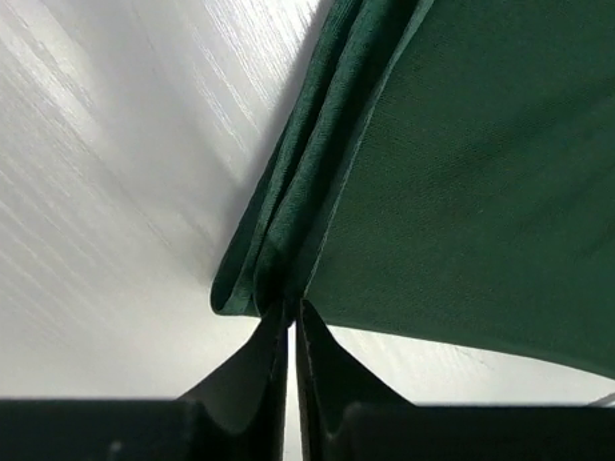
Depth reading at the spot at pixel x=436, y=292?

Approx. 0.188 m.

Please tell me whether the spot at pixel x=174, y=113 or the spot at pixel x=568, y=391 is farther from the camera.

The spot at pixel x=568, y=391.

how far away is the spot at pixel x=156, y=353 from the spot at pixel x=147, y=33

Approx. 0.107 m.

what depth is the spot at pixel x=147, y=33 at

Approx. 0.117 m.

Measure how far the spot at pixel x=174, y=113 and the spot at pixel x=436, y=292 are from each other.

Approx. 0.111 m.

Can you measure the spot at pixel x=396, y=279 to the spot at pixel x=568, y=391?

Approx. 0.151 m.

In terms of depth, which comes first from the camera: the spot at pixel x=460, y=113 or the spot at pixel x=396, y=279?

The spot at pixel x=460, y=113.

